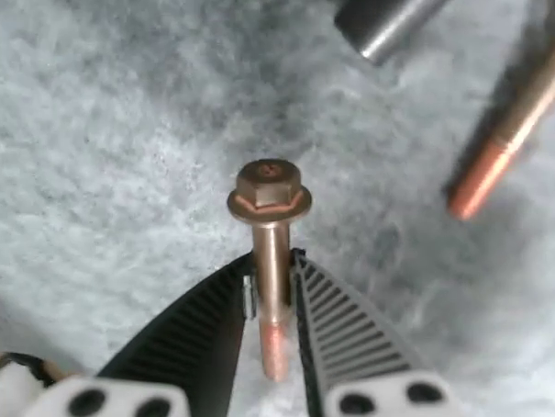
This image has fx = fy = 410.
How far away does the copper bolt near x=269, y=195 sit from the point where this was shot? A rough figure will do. 10 centimetres or so.
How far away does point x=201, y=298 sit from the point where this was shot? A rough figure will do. 11 centimetres or so.
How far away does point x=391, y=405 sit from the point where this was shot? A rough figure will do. 7 centimetres or so.
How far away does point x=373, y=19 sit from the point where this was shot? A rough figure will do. 10 centimetres or so.
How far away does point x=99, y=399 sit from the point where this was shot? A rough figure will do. 7 centimetres or so.
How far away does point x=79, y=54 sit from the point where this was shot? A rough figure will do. 13 centimetres or so.
